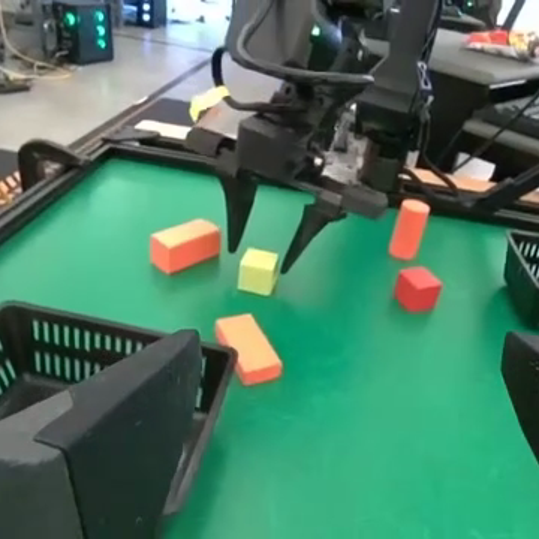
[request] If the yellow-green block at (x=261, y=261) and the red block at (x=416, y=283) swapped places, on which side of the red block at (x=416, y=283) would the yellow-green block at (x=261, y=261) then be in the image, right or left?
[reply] Right
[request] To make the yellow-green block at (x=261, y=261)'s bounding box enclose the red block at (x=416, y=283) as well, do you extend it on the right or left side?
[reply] Right
